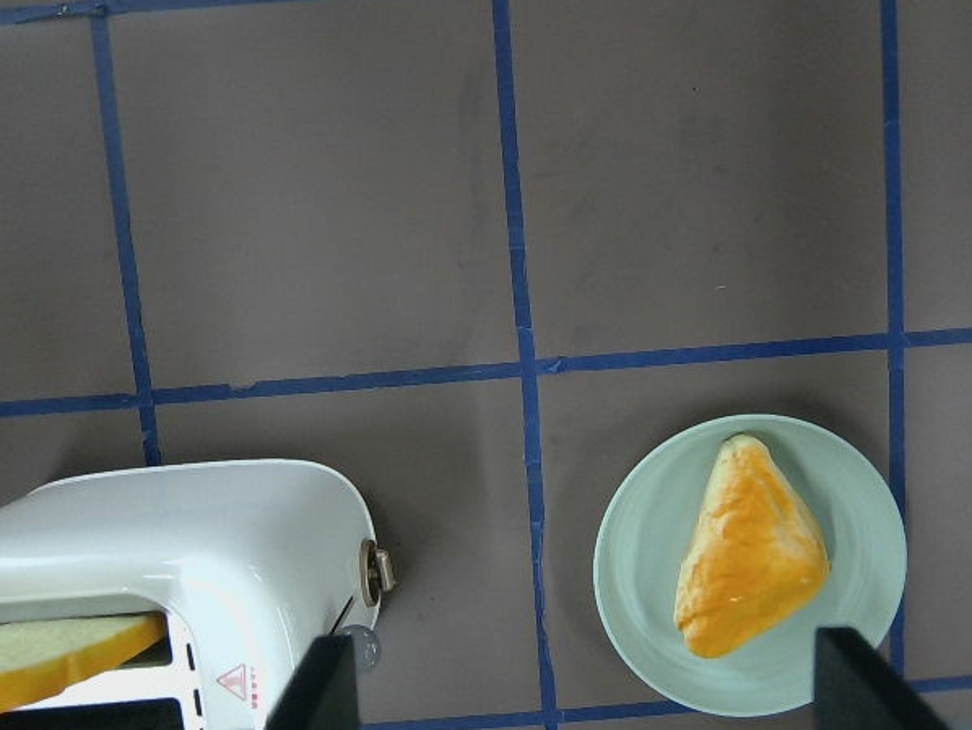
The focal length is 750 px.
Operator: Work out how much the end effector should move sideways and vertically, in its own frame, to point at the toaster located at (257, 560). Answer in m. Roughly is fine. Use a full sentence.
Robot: To line the gripper up with the toaster located at (257, 560) in its own frame, it should move 0.13 meters to the left and 0.04 meters down.
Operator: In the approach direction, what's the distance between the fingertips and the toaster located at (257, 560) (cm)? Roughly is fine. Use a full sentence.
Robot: The fingertips would come level with the toaster located at (257, 560) after a forward move of 18 centimeters.
